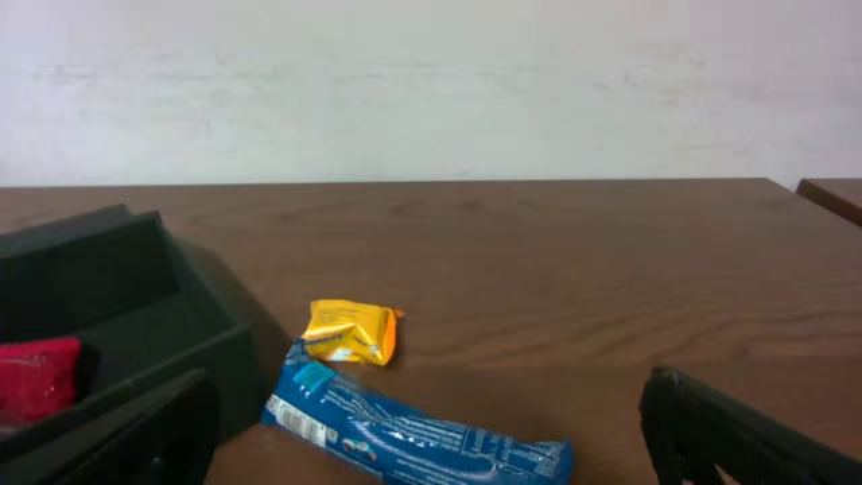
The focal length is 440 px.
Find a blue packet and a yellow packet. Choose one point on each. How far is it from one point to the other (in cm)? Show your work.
Blue packet: at (411, 449), depth: about 22.2 cm
Yellow packet: at (348, 336), depth: about 30.8 cm
Gap in the image plane: about 6.2 cm
Depth gap = 30.8 - 22.2 = 8.6 cm
Total distance = sqrt(gap in the image plane^2 + depth gap^2) = sqrt(6.2^2 + 8.6^2) = 10.6 cm
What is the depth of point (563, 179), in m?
0.614
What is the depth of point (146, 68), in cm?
53.3
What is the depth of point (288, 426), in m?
0.249
